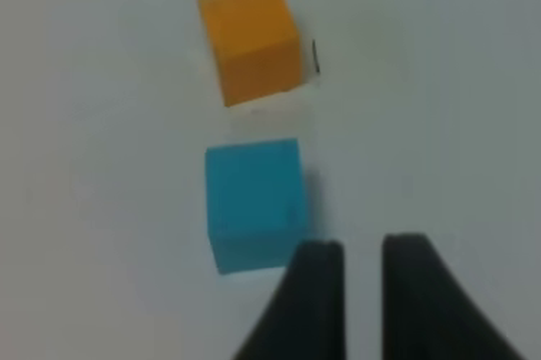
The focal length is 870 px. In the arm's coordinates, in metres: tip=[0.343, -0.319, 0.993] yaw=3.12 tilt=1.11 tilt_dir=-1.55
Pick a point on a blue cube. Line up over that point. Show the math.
Blue cube: pixel (253, 203)
Spot straight below the gripper: below the picture
Gap right in the picture ≈ -0.037 m
Gap up in the picture ≈ 0.132 m
Picture right, in the arm's axes = (cos(yaw), sin(yaw)) = (cos(3.12), sin(3.12)) = (-1.000, 0.022)
Picture up, in the arm's axes = (-sin(yaw), cos(yaw)) = (-0.022, -1.000)
Move = gap right × picture right + gap up × picture up = -0.037 × (-1.000, 0.022) + 0.132 × (-0.022, -1.000) = (0.034, -0.133) m
Goal = tip + move = (0.343, -0.319) + (0.034, -0.133) = (0.377, -0.452) m
Length of the move = √(0.034² + (-0.133)²) = 0.137 m
Lined up to begin with (within 0.02 m)? 0.137 ≥ 0.02, so no
